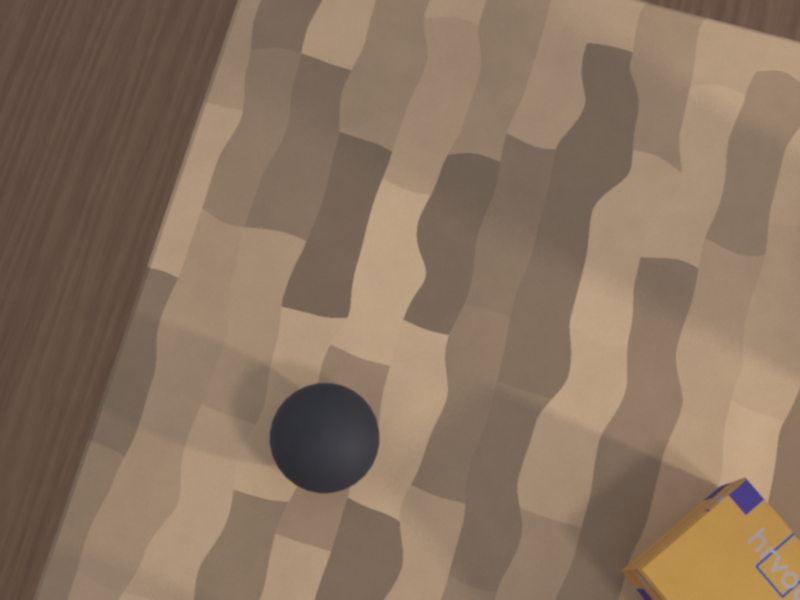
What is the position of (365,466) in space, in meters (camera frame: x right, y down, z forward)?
(-0.012, 0.059, 0.451)

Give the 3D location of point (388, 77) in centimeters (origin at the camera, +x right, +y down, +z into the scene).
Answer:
(-0.5, -9.0, 51.3)

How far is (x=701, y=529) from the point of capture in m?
0.43

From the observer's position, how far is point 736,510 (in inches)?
17.15

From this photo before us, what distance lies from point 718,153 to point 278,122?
0.18 meters

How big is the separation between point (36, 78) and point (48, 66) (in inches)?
0.70

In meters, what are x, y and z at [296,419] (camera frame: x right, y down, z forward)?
(-0.036, 0.042, 0.444)

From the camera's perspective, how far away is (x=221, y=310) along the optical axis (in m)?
0.49

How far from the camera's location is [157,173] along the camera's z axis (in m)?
1.30

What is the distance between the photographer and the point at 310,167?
50.4 cm

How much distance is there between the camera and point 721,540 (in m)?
0.43

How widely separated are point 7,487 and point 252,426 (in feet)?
2.72

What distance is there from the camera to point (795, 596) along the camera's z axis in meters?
0.43

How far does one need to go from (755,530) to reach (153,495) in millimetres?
218

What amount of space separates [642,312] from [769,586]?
0.376 feet

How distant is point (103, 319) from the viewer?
4.165 feet

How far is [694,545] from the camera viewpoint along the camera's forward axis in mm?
433

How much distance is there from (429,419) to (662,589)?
0.11 m
